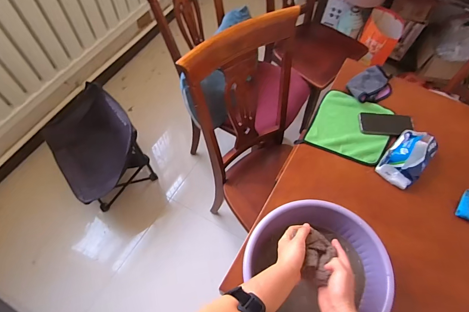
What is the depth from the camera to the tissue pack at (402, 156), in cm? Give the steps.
Edge pixels: (425, 132), (390, 183)
Physical size across the view ~ 16.9 cm
Size in the image = sqrt((425 - 390)**2 + (183 - 132)**2) = 62 px
Focal length ~ 280 px
Distance = focal length * physical size / size in the image = 280 * 16.9 / 62 = 76.3 cm
